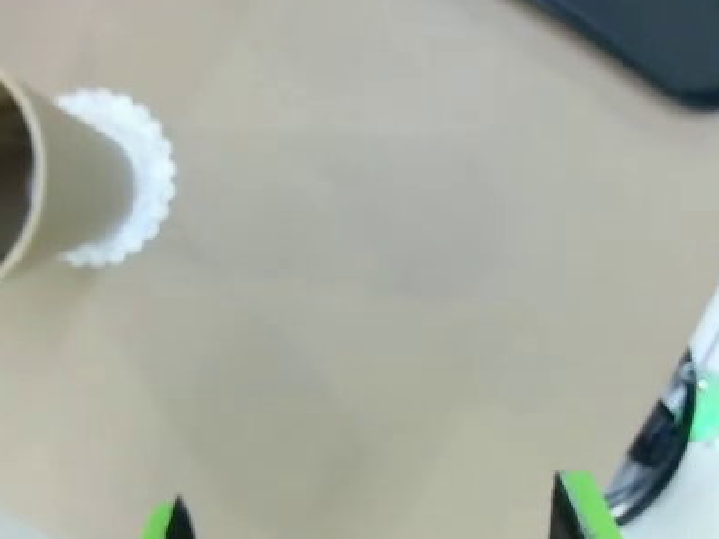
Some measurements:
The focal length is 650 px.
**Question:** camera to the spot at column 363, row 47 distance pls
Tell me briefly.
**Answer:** The z-distance from the camera to the spot at column 363, row 47 is 13.7 inches.

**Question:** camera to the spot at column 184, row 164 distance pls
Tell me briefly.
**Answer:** The z-distance from the camera to the spot at column 184, row 164 is 13.7 inches.

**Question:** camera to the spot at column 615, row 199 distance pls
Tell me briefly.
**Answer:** The z-distance from the camera to the spot at column 615, row 199 is 14.5 inches.

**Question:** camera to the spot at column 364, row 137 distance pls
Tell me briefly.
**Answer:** The z-distance from the camera to the spot at column 364, row 137 is 13.9 inches.

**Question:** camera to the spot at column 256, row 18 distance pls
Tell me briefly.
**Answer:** The z-distance from the camera to the spot at column 256, row 18 is 13.5 inches.

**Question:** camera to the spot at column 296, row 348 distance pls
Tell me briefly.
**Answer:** The z-distance from the camera to the spot at column 296, row 348 is 14.3 inches.

